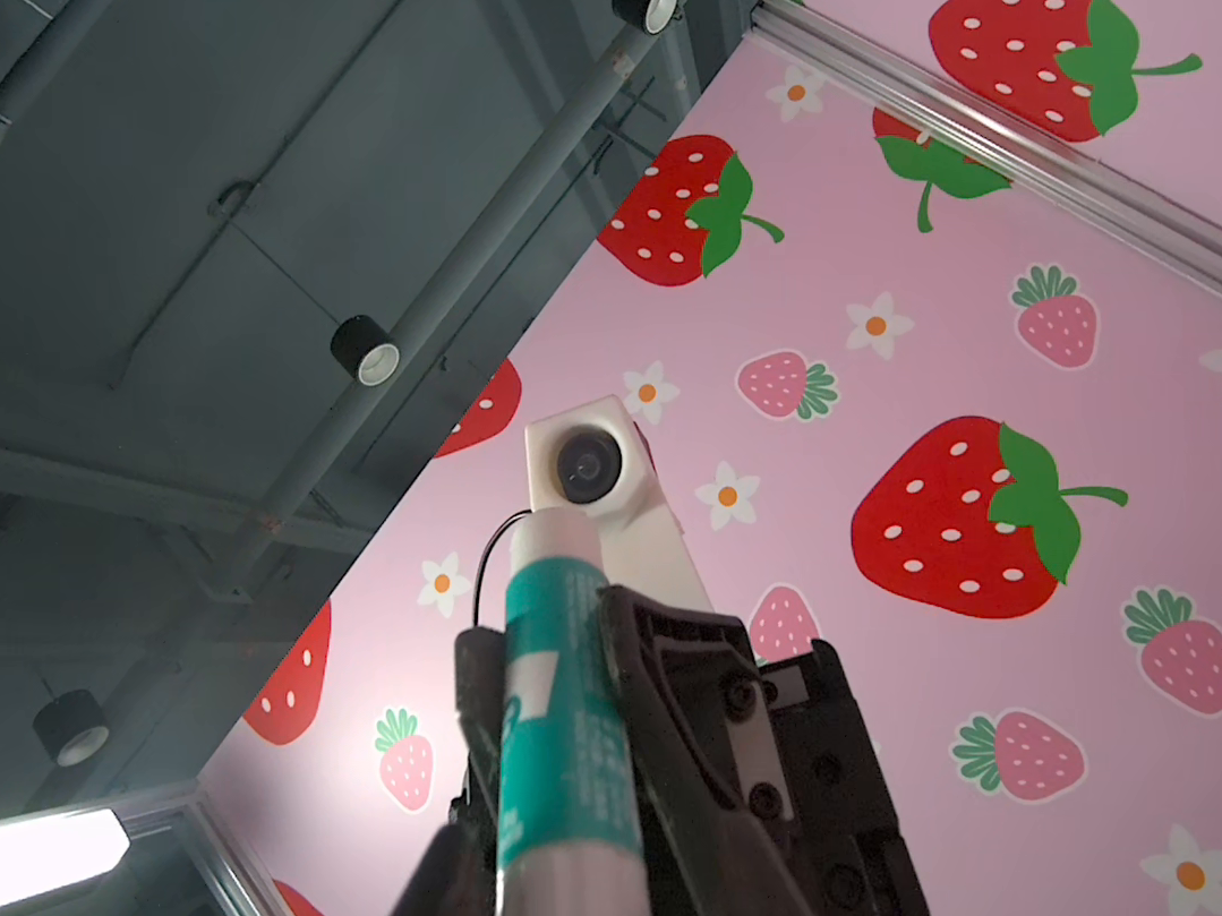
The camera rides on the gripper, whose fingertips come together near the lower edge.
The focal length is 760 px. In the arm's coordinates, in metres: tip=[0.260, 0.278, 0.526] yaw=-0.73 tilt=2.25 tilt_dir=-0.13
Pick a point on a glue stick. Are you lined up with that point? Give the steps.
Glue stick: pixel (562, 767)
Going straight down, the gripper lands at: (595, 867)
Error right in the picture ≈ 0.005 m (measured in the arm's xy plane; from this camera angle, the point appears left of the landing spot)
Error up in the picture ≈ 0.005 m
Picture right, in the arm's axes = (cos(yaw), sin(yaw)) = (cos(-0.73), sin(-0.73)) = (0.745, -0.667)
Picture up, in the arm's axes = (-sin(yaw), cos(yaw)) = (0.667, 0.745)
Move = error right · picture right + error up · picture up = 0.005 · (0.745, -0.667) + 0.005 · (0.667, 0.745) = (0.007, 0.000) m
New position = tip + move = (0.260, 0.278) + (0.007, 0.000) = (0.267, 0.278) m
Distance to move = √(0.007² + 0.000²) = 0.007 m
Lined up (within 0.02 m)? 0.007 < 0.02, so yes
